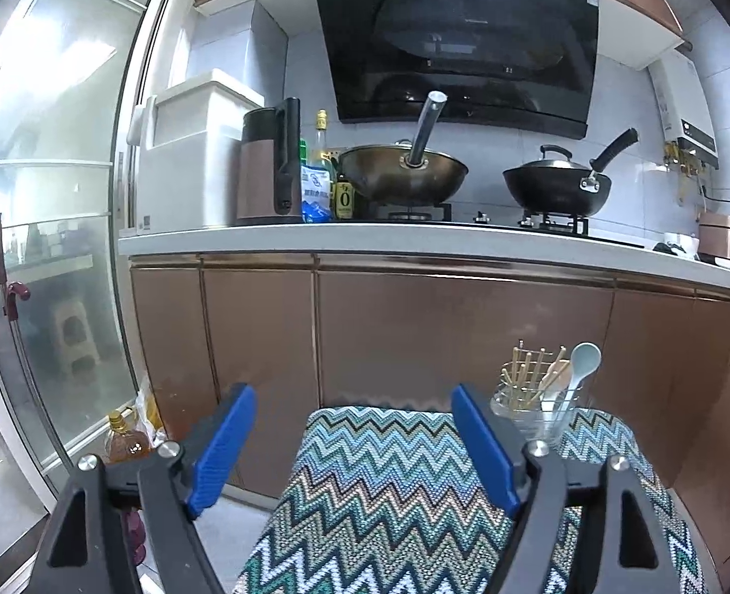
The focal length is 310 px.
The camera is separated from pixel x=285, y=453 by 0.666 m.
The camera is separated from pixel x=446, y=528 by 0.295 m.
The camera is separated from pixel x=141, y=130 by 0.558 m.
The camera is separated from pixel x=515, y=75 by 0.712 m.
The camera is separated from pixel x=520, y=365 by 0.375 m.
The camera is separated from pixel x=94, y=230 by 0.672 m.
